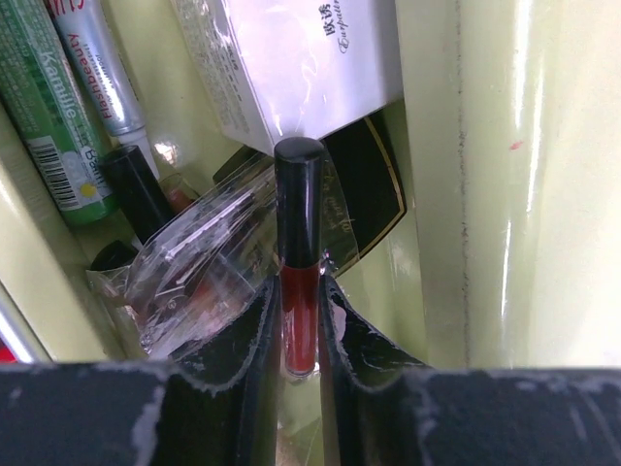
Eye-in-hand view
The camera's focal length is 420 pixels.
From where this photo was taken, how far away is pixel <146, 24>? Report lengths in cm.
13.1cm.
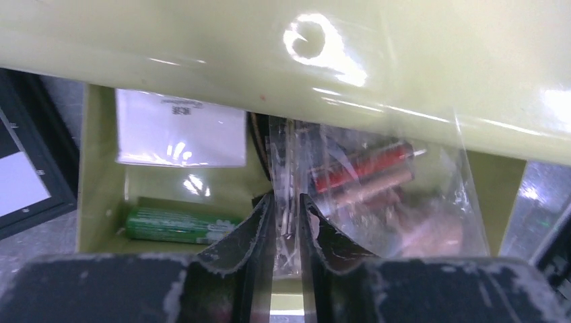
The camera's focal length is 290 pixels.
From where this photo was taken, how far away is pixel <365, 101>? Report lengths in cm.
9.7cm.
